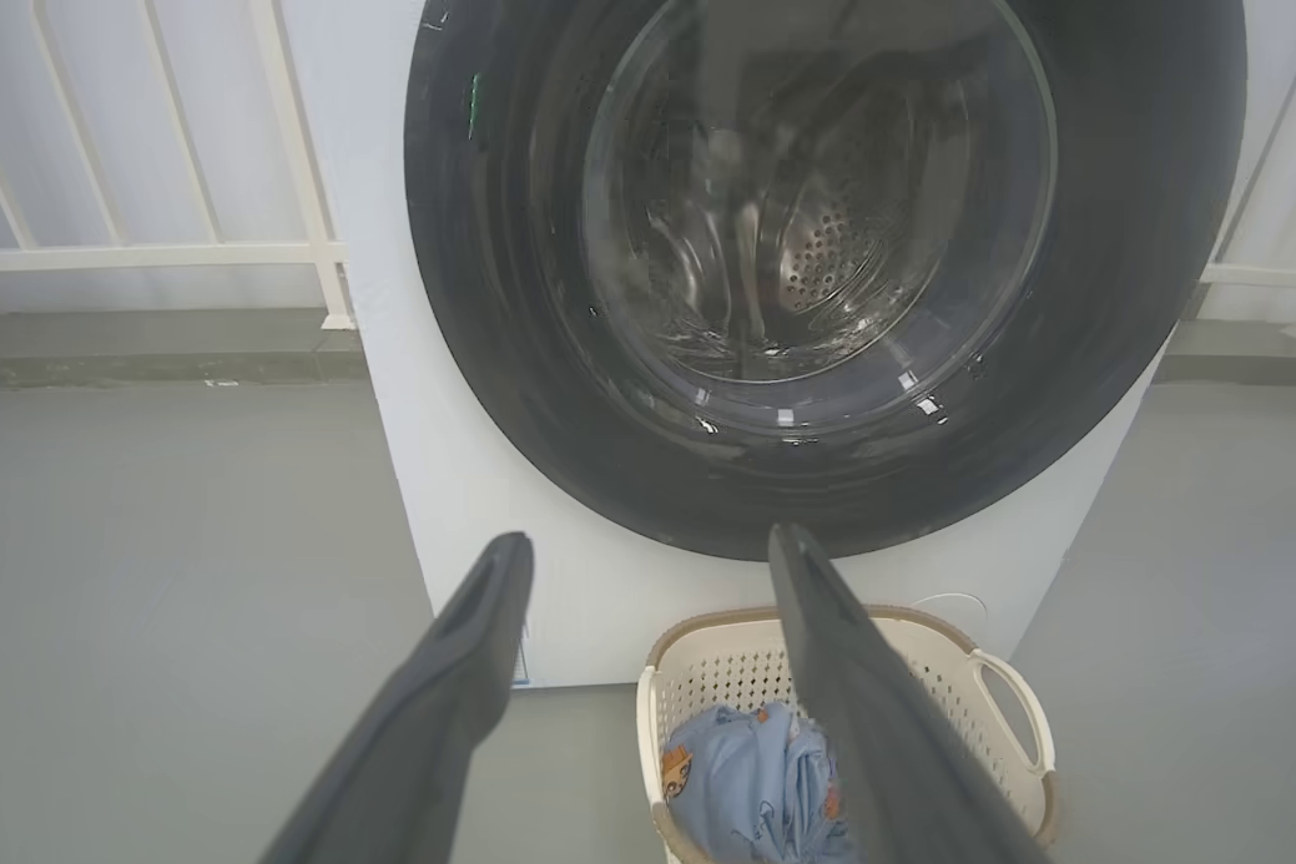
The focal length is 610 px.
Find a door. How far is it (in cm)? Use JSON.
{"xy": [468, 312], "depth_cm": 37.9}
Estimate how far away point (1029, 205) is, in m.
0.393
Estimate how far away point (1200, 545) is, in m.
0.891
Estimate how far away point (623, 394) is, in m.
0.433
